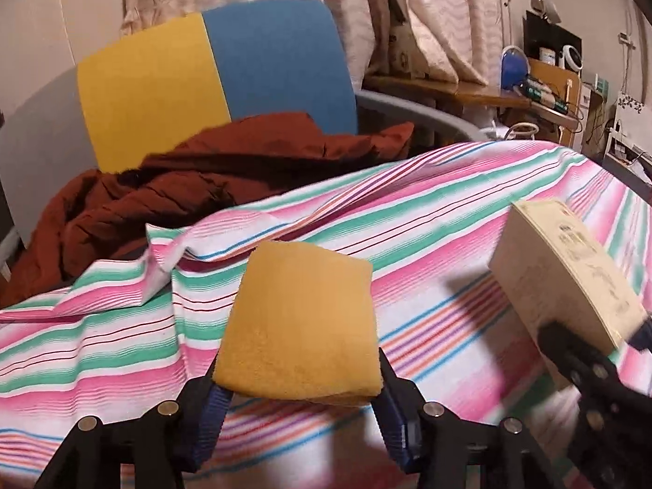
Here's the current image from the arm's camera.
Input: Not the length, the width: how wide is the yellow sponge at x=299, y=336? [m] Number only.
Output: 0.052
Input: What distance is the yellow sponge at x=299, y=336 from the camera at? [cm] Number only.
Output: 9.2
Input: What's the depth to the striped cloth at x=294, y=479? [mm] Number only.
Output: 102
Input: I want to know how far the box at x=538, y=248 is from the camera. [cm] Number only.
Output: 10.6
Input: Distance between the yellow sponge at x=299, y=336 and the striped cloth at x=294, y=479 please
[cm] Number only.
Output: 7.0
